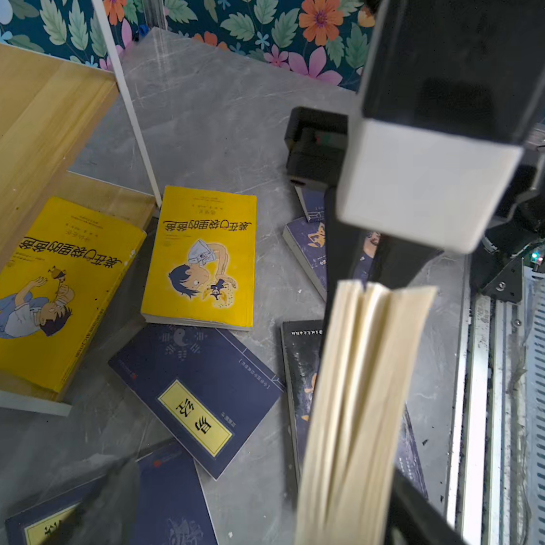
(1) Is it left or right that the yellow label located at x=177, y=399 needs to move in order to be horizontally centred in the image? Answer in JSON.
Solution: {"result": "right"}
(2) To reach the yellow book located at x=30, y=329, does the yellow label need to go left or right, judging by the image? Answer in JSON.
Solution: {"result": "left"}
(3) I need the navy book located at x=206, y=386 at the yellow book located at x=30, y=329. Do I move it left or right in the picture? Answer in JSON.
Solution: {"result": "left"}
